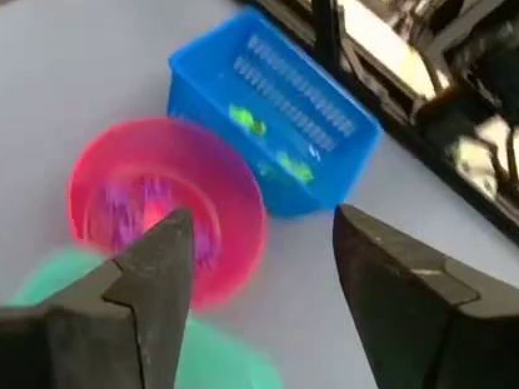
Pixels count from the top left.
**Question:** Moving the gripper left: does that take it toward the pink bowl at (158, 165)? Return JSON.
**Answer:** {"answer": true}

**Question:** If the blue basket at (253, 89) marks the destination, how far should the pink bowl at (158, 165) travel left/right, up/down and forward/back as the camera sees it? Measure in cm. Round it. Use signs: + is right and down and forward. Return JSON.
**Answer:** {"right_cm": 7, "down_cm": -7, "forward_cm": 8}

